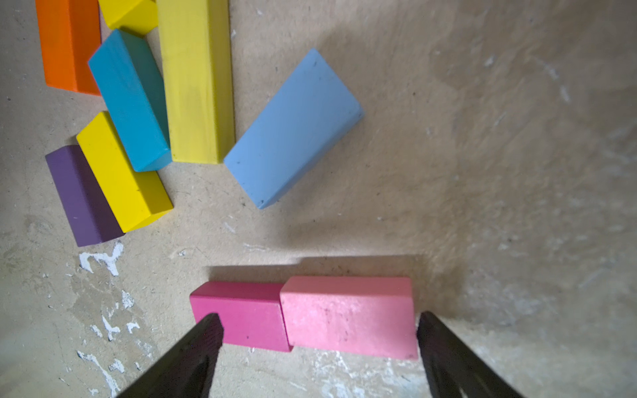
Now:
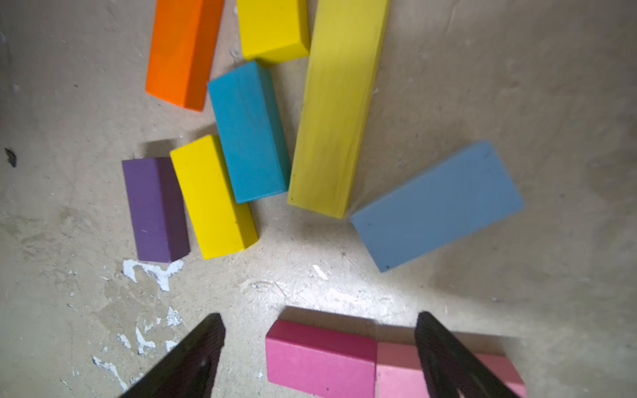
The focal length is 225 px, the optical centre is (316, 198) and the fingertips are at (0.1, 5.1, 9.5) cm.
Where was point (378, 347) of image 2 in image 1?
[286, 288]
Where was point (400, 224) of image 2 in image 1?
[263, 155]
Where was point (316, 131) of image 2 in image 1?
[177, 82]
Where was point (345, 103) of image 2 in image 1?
[193, 48]
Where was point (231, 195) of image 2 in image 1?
[129, 165]
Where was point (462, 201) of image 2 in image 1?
[307, 117]
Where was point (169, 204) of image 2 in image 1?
[90, 188]
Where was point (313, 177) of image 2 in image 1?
[185, 129]
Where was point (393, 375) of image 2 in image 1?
[295, 301]
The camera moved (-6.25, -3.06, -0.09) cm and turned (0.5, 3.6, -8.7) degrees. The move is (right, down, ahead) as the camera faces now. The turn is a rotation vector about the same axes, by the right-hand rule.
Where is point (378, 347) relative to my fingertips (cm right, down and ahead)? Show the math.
Same point in image 1: (286, 288)
Lens distortion: small
Corrected for the turn = (286, 288) rotated by (-0.5, -3.6, 8.7) degrees = (258, 285)
Disparity in x = 258 - 378 = -120 px
Pixels from centre = 258 - 316 = -58 px
Depth = (focal length · move right - pixels from centre · move ahead) / disparity = (225 · (-6.25) - (-58) · (-0.09)) / (-120) = (-1406.25 - 5.22) / (-120) = -1411.47 / (-120) = 11.8 cm
Right of the camera ≈ 3.3 cm
Down from the camera ≈ 7.3 cm
Offset = (right, down, depth) - fingertips = (3.3, 7.3, 11.8) - (0.1, 5.1, 9.5) = (3.2, 2.2, 2.3) cm
Between the fingers? no
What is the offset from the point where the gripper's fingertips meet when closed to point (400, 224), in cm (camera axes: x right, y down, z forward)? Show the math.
Same point in image 1: (263, 155)
Lens distortion: small
Corrected for the turn = (263, 155) rotated by (-0.5, -3.6, 8.7) degrees = (255, 148)
Disparity in x = 255 - 400 = -145 px
Pixels from centre = 255 - 316 = -61 px
Depth = (focal length · move right - pixels from centre · move ahead) / disparity = (225 · (-6.25) - (-61) · (-0.09)) / (-145) = (-1406.25 - 5.49) / (-145) = -1411.74 / (-145) = 9.7 cm
Right of the camera = (x - centre x) · depth / focal length = (400 - 316) · 9.7 / 225 = 3.6 cm
Down from the camera = (y - centre y) · depth / focal length = (224 - 198) · 9.7 / 225 = 1.1 cm
Offset = (right, down, depth) - fingertips = (3.6, 1.1, 9.7) - (0.1, 5.1, 9.5) = (3.5, -4.0, 0.2) cm
Between the fingers? no
